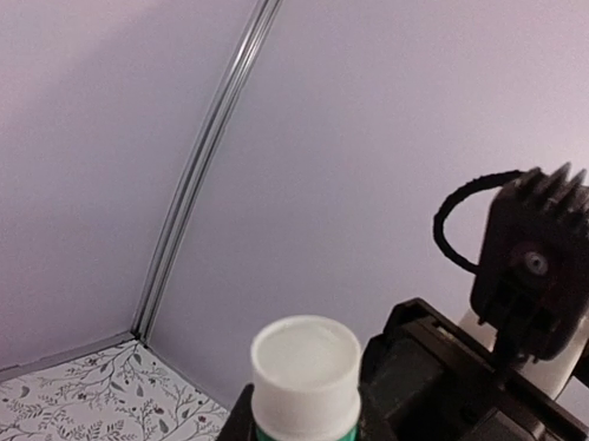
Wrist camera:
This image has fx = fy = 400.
**Question:** How far is pixel <348, 414> from me, looking through this camera?
[a] 2.5 in
[b] 1.2 in
**Answer:** [a]

**Question:** Verify: pixel <288, 89> has smaller depth from the camera than pixel <99, 406>.
[a] No
[b] Yes
**Answer:** [a]

**Question:** Tell me how far into the scene pixel <161, 19> sits, measured from the camera.
[a] 42.1 in
[b] 19.7 in
[c] 9.2 in
**Answer:** [b]

**Question:** Please tell me the depth of pixel <15, 40> as seen from the camera.
[a] 25.3 in
[b] 13.1 in
**Answer:** [b]

**Question:** Tell me how far it is between pixel <15, 40> and pixel <348, 414>.
[a] 30.7 in
[b] 84.7 in
[c] 51.0 in
[d] 18.5 in
**Answer:** [d]

**Question:** For this image, determine the depth of pixel <218, 368>.
[a] 47.9 in
[b] 17.5 in
[c] 29.0 in
[d] 79.2 in
**Answer:** [c]

**Question:** So how far away from us is pixel <198, 101> in this picture?
[a] 26.3 in
[b] 13.5 in
**Answer:** [a]

